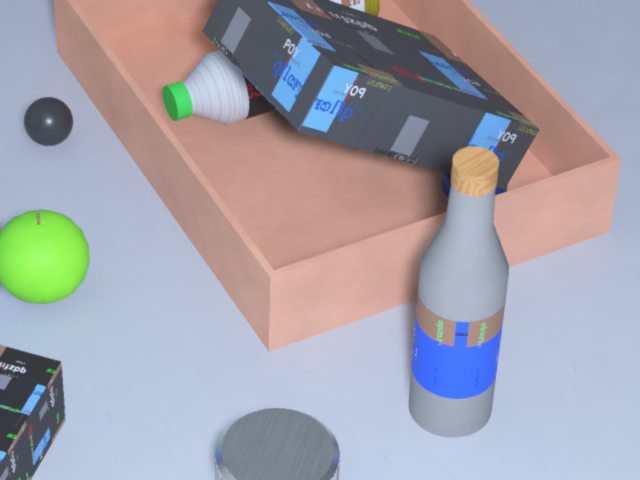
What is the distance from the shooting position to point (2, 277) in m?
1.57

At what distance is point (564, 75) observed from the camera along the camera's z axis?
5.988 ft

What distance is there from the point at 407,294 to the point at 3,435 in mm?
345

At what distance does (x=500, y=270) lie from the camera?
1.43 meters

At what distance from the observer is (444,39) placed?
182.4 centimetres

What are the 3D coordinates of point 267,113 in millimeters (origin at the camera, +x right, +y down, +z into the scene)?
(-43, -105, 1770)

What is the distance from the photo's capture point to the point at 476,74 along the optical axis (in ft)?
5.62

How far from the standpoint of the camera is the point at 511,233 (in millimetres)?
1621

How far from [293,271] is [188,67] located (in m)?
0.34

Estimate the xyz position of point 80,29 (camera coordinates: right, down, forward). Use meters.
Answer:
(-0.196, -0.172, 1.748)

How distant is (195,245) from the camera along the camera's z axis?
1648 mm

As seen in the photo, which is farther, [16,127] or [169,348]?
[16,127]

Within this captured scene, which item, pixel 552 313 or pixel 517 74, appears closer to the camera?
pixel 552 313

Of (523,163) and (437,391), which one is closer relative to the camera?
(437,391)

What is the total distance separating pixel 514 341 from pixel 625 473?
145mm

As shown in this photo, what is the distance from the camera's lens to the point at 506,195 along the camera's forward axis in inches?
62.72

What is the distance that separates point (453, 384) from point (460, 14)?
0.42 m
